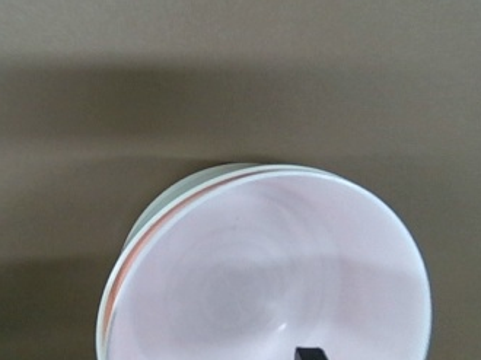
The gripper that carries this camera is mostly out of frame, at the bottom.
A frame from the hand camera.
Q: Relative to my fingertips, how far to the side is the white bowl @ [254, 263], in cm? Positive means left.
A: -4.8
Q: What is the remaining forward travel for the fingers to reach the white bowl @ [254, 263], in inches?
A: 3.1
